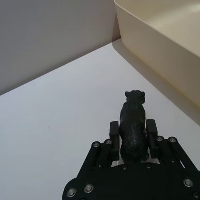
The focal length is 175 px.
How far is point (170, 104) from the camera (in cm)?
24.0
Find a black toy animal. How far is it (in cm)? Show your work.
Position in the image: (132, 125)
Endpoints: (119, 127), (144, 125)
Span in the image = sqrt((144 - 119)^2 + (127 - 125)^2) = 25 px
Real span ≈ 2.4 cm
Distance from the camera = focal length * real span / span in the image = 175 * 2.4 / 25 = 16.8 cm
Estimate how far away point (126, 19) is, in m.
0.26
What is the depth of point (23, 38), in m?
0.24
